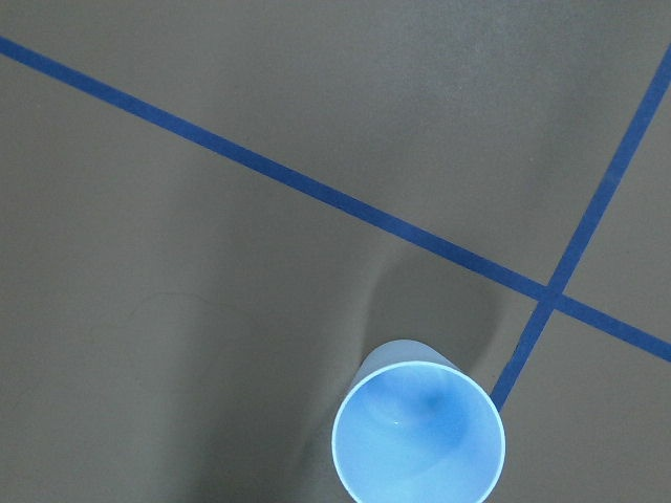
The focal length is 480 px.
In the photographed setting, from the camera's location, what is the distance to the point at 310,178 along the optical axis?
29.3 centimetres

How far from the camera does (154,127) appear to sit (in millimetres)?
298

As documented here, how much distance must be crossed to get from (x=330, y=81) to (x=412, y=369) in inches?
7.09

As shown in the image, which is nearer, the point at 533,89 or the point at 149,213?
the point at 533,89

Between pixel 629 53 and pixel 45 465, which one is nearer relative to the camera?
pixel 629 53

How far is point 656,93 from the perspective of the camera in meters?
0.276

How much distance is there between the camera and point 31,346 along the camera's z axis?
12.35 inches

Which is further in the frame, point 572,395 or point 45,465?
point 45,465

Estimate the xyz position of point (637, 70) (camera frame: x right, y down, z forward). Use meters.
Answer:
(0.173, -0.103, 0.276)

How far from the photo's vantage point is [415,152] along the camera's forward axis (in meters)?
0.287

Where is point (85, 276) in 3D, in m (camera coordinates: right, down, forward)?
(-0.159, 0.017, 0.308)

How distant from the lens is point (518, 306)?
29.0cm

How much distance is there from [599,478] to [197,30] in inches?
14.39

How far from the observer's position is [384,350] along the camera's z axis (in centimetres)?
27.0

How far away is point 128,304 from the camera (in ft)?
1.007

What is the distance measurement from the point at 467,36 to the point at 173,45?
0.175 meters

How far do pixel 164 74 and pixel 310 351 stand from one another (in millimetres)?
192

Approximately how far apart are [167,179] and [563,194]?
0.239 m

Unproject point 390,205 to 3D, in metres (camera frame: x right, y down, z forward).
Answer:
(0.033, -0.026, 0.291)

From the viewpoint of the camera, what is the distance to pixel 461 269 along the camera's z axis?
0.953ft

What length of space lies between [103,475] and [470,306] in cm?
26.1
